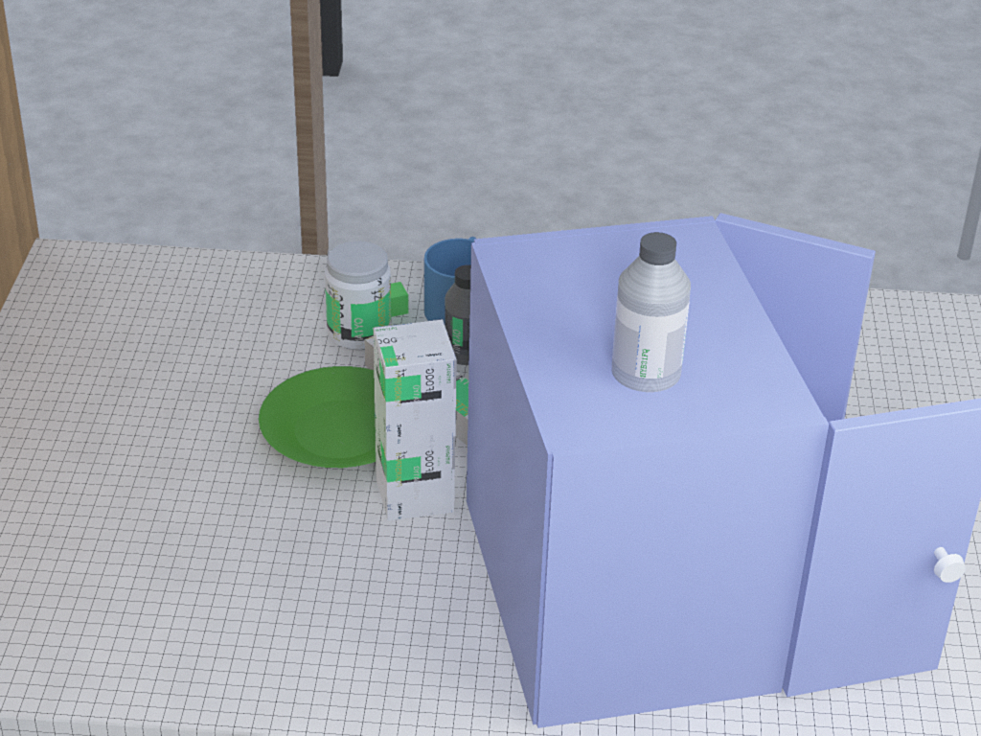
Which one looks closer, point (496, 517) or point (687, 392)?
point (687, 392)

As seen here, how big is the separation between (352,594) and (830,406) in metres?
0.516

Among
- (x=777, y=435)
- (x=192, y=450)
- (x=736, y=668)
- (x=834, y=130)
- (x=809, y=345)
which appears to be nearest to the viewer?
(x=777, y=435)

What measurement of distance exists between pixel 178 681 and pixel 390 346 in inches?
15.02

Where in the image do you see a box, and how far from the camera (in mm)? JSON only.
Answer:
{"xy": [415, 419], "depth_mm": 1819}

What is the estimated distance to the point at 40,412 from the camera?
2023mm

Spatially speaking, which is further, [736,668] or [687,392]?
[736,668]

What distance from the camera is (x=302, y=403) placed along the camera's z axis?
2.033 metres

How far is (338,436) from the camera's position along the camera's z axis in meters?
1.996

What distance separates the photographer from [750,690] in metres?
1.708

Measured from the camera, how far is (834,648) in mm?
1685

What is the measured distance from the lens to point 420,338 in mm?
1810

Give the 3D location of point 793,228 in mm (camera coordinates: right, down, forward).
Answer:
(648, -298, 3889)

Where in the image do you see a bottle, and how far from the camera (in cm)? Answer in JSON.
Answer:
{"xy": [650, 317], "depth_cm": 150.0}

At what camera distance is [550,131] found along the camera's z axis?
418.8 centimetres

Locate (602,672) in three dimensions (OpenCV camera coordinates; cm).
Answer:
(10.1, 27.6, 164.9)

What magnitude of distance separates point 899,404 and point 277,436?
2.308 ft

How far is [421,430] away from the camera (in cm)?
183.0

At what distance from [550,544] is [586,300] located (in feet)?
0.798
